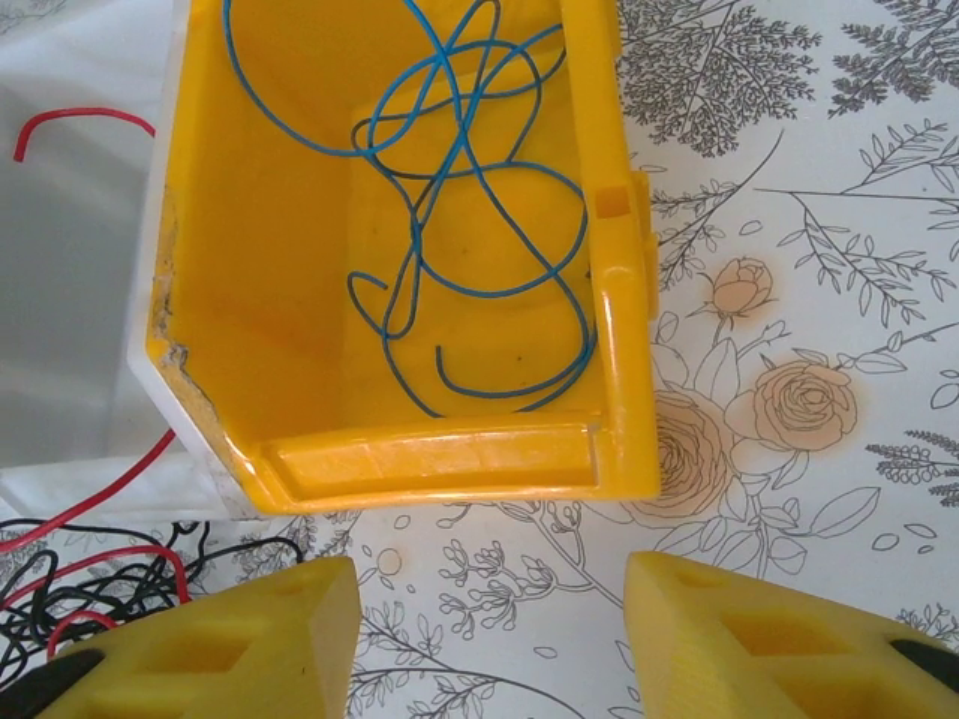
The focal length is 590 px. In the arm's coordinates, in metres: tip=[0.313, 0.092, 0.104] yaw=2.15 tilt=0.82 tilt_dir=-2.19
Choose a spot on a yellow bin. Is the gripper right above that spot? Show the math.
Yellow bin: at (261, 345)
Where the gripper would land: (598, 563)
Gap right in the picture ≈ -0.085 m
Gap up in the picture ≈ 0.063 m
Picture right, in the arm's axes = (cos(yaw), sin(yaw)) = (cos(2.15), sin(2.15)) = (-0.547, 0.837)
Picture up, in the arm's axes = (-sin(yaw), cos(yaw)) = (-0.837, -0.547)
Move = gap right × picture right + gap up × picture up = -0.085 × (-0.547, 0.837) + 0.063 × (-0.837, -0.547) = (-0.006, -0.106) m
Target = tip + move = (0.313, 0.092) + (-0.006, -0.106) = (0.307, -0.014) m
Length of the move = √((-0.006)² + (-0.106)²) = 0.106 m
Lined up (within 0.02 m)? 0.106 ≥ 0.02, so no
